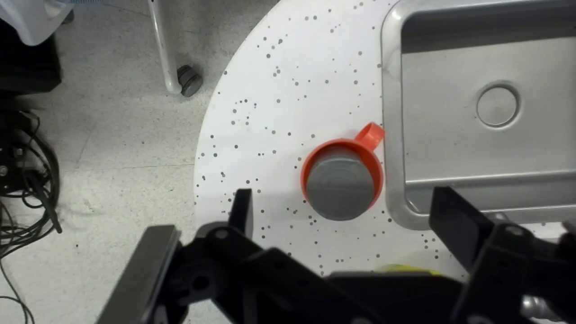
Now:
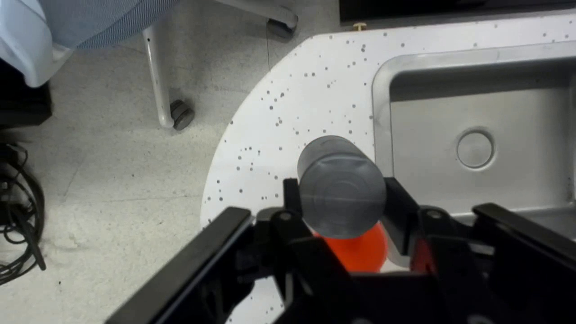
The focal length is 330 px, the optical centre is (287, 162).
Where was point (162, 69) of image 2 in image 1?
[168, 31]
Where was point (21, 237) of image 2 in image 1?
[39, 202]
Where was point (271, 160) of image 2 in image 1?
[268, 114]
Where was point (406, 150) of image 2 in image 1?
[419, 107]
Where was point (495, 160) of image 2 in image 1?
[519, 119]
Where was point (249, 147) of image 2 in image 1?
[244, 100]
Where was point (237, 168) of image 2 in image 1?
[232, 122]
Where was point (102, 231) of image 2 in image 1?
[115, 198]
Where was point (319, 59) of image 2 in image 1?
[322, 1]
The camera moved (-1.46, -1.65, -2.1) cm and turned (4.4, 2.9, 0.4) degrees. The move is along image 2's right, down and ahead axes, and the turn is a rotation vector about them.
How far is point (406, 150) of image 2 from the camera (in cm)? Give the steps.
Match in image 1: (419, 107)
Lens distortion: small
With the camera's turn undone = (419, 107) rotated by (-4.4, -2.9, -0.4) degrees = (399, 133)
Shift in y = 133 - 150 = -17 px
Pixels from centre = 133 - 162 = -29 px
Depth = (focal length * move down - pixels from centre * move ahead) / shift = (330 * (-1.65) - (-29) * (-2.1)) / (-17) = (-544.5 - 60.9) / (-17) = -605.4 / (-17) = 35.6 cm
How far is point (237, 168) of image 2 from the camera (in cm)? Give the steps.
Match in image 1: (232, 122)
Lens distortion: small
With the camera's turn undone = (232, 122) rotated by (-4.4, -2.9, -0.4) degrees = (215, 148)
Shift in x = 215 - 237 = -22 px
Pixels from centre = 215 - 287 = -72 px
Depth = (focal length * move right - pixels from centre * move ahead) / shift = (330 * (-1.46) - (-72) * (-2.1)) / (-22) = (-481.8 - 151.2) / (-22) = -633 / (-22) = 28.8 cm
